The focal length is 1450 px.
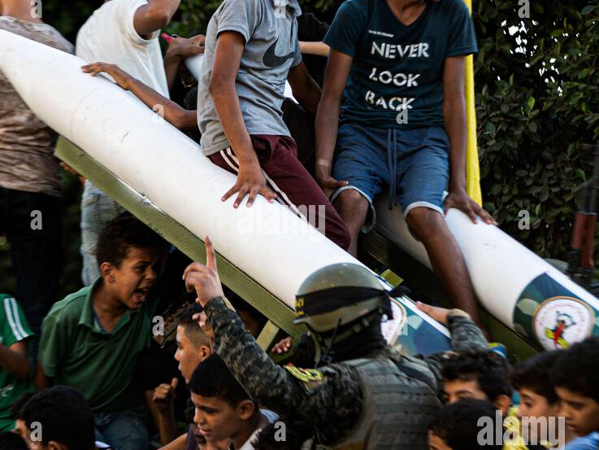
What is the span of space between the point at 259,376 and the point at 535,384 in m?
0.84

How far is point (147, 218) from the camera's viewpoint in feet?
19.7

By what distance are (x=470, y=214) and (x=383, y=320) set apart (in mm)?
887

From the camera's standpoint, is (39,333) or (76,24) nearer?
(39,333)

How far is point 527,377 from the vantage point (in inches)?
173

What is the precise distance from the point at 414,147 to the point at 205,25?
3.31 metres

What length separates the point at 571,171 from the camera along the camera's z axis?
7.73 metres

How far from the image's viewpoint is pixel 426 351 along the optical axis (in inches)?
210

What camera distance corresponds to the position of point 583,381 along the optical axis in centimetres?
421

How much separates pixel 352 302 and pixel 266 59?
1.22m

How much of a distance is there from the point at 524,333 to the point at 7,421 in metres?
2.09

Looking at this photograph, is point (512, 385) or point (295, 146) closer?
point (512, 385)

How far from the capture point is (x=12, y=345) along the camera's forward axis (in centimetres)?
585

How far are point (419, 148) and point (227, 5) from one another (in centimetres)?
104

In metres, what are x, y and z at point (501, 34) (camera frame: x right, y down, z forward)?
(1.13, -1.07, 8.20)

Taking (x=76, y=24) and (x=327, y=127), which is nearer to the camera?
(x=327, y=127)

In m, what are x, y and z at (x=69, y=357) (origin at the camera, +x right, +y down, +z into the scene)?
(-0.93, 0.54, 5.88)

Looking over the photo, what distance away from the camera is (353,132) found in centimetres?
605

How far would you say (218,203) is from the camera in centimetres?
566

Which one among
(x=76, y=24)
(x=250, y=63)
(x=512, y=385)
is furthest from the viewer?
(x=76, y=24)

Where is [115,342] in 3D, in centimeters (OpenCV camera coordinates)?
(-75, 48, 590)

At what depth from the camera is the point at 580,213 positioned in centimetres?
577

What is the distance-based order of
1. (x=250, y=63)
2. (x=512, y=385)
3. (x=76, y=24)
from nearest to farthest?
(x=512, y=385) → (x=250, y=63) → (x=76, y=24)
